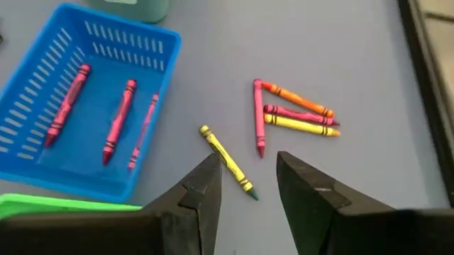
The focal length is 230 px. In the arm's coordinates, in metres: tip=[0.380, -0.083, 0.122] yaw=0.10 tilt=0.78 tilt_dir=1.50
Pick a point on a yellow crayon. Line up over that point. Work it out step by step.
Yellow crayon: pixel (207, 134)
Spot straight below the gripper: (215, 196)
Error right in the image ≈ -0.011 m
Error up in the image ≈ 0.059 m
Image right, in the arm's axes = (cos(yaw), sin(yaw)) = (cos(0.10), sin(0.10)) = (0.995, 0.100)
Image up, in the arm's axes = (-sin(yaw), cos(yaw)) = (-0.100, 0.995)
Move = error right * image right + error up * image up = -0.011 * (0.995, 0.100) + 0.059 * (-0.100, 0.995) = (-0.017, 0.058) m
Target = tip + move = (0.380, -0.083) + (-0.017, 0.058) = (0.363, -0.025) m
Length of the move = sqrt((-0.017)^2 + 0.058^2) = 0.060 m
Lined up before the move (within 0.02 m)? 0.060 >= 0.02, so no
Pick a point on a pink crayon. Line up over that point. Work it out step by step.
Pink crayon: pixel (272, 109)
Spot straight below the gripper: (215, 196)
Error right in the image ≈ 0.060 m
Error up in the image ≈ 0.093 m
Image right, in the arm's axes = (cos(yaw), sin(yaw)) = (cos(0.10), sin(0.10)) = (0.995, 0.100)
Image up, in the arm's axes = (-sin(yaw), cos(yaw)) = (-0.100, 0.995)
Move = error right * image right + error up * image up = 0.060 * (0.995, 0.100) + 0.093 * (-0.100, 0.995) = (0.050, 0.099) m
Target = tip + move = (0.380, -0.083) + (0.050, 0.099) = (0.430, 0.016) m
Length of the move = sqrt(0.050^2 + 0.099^2) = 0.111 m
Lined up before the move (within 0.02 m)? 0.111 >= 0.02, so no
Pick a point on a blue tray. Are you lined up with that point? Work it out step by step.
Blue tray: pixel (128, 49)
Spot straight below the gripper: (215, 196)
Error right in the image ≈ -0.095 m
Error up in the image ≈ 0.138 m
Image right, in the arm's axes = (cos(yaw), sin(yaw)) = (cos(0.10), sin(0.10)) = (0.995, 0.100)
Image up, in the arm's axes = (-sin(yaw), cos(yaw)) = (-0.100, 0.995)
Move = error right * image right + error up * image up = -0.095 * (0.995, 0.100) + 0.138 * (-0.100, 0.995) = (-0.108, 0.128) m
Target = tip + move = (0.380, -0.083) + (-0.108, 0.128) = (0.272, 0.045) m
Length of the move = sqrt((-0.108)^2 + 0.128^2) = 0.167 m
Lined up (within 0.02 m)? 0.167 >= 0.02, so no
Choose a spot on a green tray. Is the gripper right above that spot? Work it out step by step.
Green tray: pixel (18, 204)
Spot straight below the gripper: (215, 196)
Error right in the image ≈ -0.136 m
Error up in the image ≈ -0.013 m
Image right, in the arm's axes = (cos(yaw), sin(yaw)) = (cos(0.10), sin(0.10)) = (0.995, 0.100)
Image up, in the arm's axes = (-sin(yaw), cos(yaw)) = (-0.100, 0.995)
Move = error right * image right + error up * image up = -0.136 * (0.995, 0.100) + (-0.013) * (-0.100, 0.995) = (-0.134, -0.027) m
Target = tip + move = (0.380, -0.083) + (-0.134, -0.027) = (0.246, -0.110) m
Length of the move = sqrt((-0.134)^2 + (-0.027)^2) = 0.137 m
Lined up (within 0.02 m)? 0.137 >= 0.02, so no
